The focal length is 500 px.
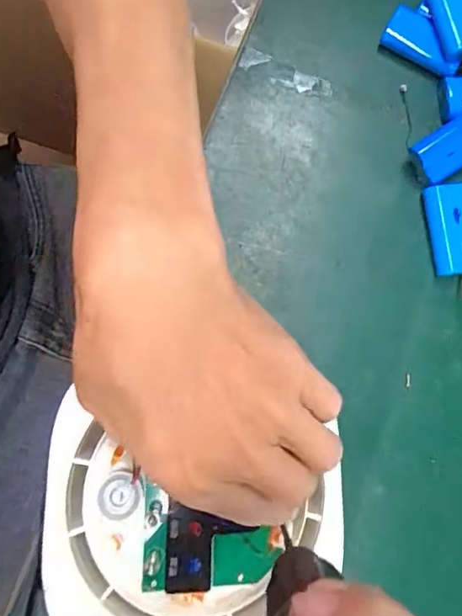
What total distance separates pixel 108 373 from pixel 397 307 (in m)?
0.243

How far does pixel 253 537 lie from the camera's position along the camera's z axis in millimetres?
268

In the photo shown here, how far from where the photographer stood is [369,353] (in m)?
0.371

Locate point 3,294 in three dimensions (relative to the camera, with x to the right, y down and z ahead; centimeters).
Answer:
(-21.0, -2.1, 49.6)

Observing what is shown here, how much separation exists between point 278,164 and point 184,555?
25.2cm

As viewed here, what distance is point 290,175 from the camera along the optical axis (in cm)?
36.5

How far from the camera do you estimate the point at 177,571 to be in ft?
0.866

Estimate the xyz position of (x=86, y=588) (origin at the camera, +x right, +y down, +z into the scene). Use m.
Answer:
(-0.064, 0.123, 0.267)

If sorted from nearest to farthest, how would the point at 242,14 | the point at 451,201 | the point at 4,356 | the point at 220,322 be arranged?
1. the point at 220,322
2. the point at 451,201
3. the point at 4,356
4. the point at 242,14

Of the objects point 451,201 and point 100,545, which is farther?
point 451,201

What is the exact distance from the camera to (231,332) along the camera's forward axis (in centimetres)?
19.3

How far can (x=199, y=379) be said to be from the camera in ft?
0.622

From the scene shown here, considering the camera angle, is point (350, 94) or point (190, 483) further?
point (350, 94)

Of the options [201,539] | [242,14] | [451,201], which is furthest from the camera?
[242,14]

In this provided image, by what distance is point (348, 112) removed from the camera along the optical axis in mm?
367

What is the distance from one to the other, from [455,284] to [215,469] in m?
0.244

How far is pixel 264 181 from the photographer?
36.6 cm

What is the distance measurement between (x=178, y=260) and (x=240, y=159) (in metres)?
0.208

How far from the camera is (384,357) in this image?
36.9 centimetres

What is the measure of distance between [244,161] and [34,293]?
27.6cm

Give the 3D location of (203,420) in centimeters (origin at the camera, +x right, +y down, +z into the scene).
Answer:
(-0.9, 3.8, 19.5)

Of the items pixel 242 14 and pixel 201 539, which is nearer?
pixel 201 539

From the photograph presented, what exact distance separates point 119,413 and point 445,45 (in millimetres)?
349
